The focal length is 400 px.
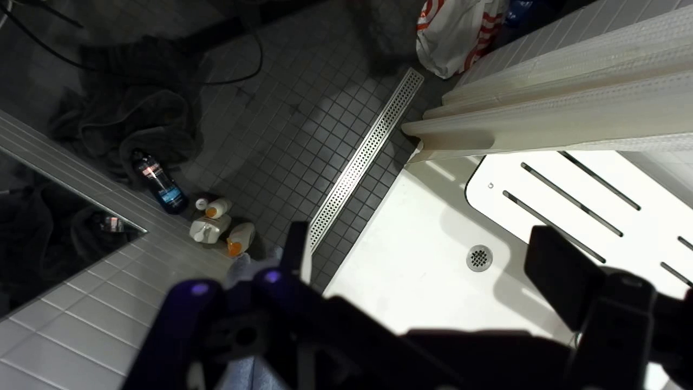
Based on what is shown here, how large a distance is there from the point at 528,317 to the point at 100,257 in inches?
66.17

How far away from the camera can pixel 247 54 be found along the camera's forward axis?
4.690 feet

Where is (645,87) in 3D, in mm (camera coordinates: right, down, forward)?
(403, -145, 537)

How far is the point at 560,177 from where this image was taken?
1087 mm

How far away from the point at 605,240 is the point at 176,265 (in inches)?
46.87

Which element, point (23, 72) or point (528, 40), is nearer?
point (528, 40)

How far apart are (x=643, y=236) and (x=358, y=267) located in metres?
0.94

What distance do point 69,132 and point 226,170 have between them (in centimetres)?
51.9

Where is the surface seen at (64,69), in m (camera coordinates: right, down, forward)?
(-0.992, -0.442, 1.394)

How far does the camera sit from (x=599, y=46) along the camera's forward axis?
0.75m

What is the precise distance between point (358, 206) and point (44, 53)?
1234 mm

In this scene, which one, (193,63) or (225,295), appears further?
(193,63)

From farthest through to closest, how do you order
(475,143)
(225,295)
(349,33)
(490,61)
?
(349,33), (490,61), (475,143), (225,295)

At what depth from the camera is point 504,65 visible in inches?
46.29

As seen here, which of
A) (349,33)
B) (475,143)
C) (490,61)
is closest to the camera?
(475,143)

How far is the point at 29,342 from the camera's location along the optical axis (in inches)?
21.31

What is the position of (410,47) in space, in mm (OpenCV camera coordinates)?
(237, -556, 1494)

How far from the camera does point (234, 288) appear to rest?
11.5cm

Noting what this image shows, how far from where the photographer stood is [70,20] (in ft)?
4.54

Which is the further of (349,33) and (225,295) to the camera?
(349,33)

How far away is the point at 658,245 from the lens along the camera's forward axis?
114.6 centimetres

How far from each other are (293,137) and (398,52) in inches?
19.90

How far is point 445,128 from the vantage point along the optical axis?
1182 millimetres
